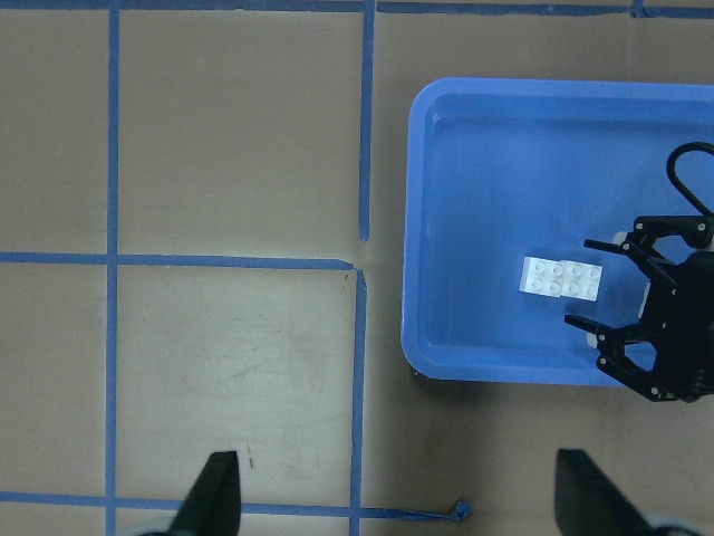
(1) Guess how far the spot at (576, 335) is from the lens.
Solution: approximately 49.0 centimeters
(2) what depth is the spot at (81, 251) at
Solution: approximately 50.1 centimeters
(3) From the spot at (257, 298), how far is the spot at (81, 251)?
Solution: approximately 17.6 centimeters
